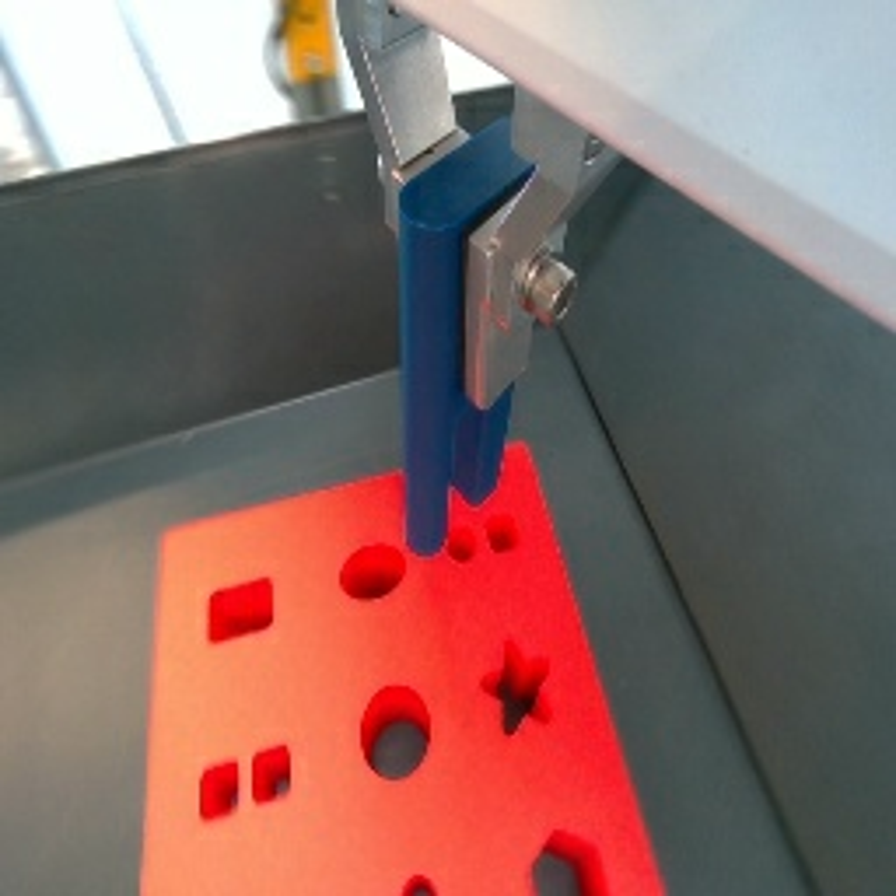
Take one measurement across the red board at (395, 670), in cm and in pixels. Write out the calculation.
Real size ≈ 23.2 cm
Edge pixels: (155, 670), (593, 670)
Size in pixels = 593 - 155 = 438 px
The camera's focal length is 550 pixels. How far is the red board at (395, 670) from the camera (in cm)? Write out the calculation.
Distance = focal length × real size / size in pixels = 550 × 23.2 / 438 = 29.1 cm
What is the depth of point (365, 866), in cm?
24.8
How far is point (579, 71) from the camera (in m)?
0.074
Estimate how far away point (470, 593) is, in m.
0.310
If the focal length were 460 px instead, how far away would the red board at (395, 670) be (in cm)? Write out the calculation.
Distance = focal length × real size / size in pixels = 460 × 23.2 / 438 = 24.4 cm
